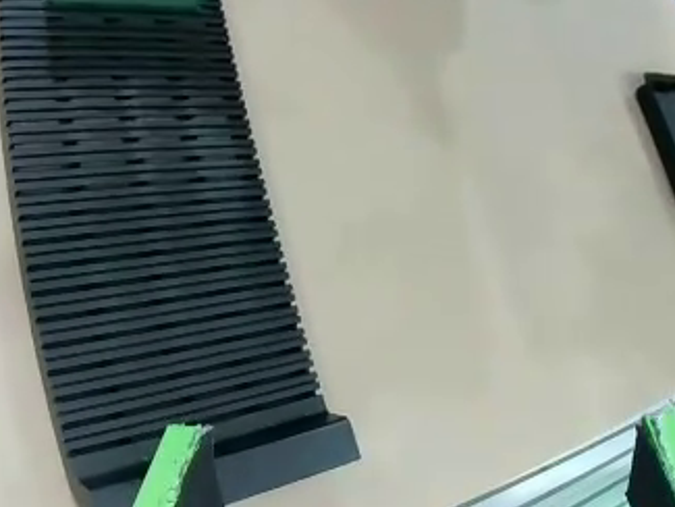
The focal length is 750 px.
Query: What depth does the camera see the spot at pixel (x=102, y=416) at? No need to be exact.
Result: 427 mm
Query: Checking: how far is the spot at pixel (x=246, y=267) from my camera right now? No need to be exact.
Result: 511 mm
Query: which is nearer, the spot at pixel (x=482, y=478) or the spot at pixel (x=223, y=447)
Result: the spot at pixel (x=223, y=447)
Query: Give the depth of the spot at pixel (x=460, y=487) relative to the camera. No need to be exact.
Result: 577 mm
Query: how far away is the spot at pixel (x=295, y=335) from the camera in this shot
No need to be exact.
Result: 512 mm
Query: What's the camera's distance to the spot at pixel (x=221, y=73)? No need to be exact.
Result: 546 mm
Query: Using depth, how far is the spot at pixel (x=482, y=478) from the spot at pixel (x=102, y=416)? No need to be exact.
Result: 317 mm
